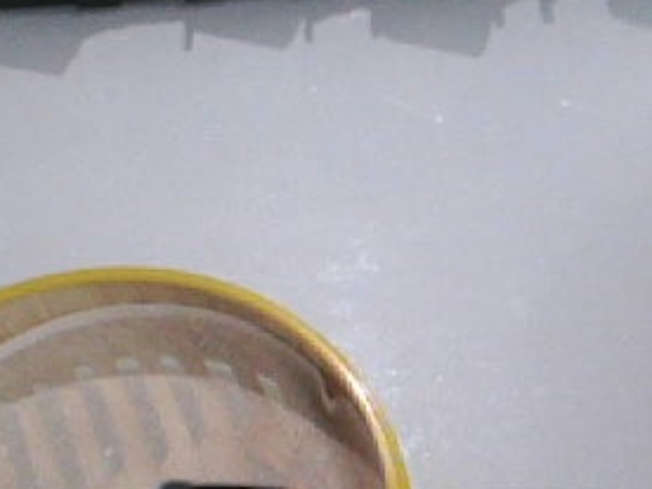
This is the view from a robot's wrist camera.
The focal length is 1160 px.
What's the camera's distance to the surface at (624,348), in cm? I'd say 46.3 centimeters.
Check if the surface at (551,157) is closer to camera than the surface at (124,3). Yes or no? Yes.
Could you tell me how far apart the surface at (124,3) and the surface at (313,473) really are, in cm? 31.5 centimeters
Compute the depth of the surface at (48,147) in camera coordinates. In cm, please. Around 56.8 centimeters.
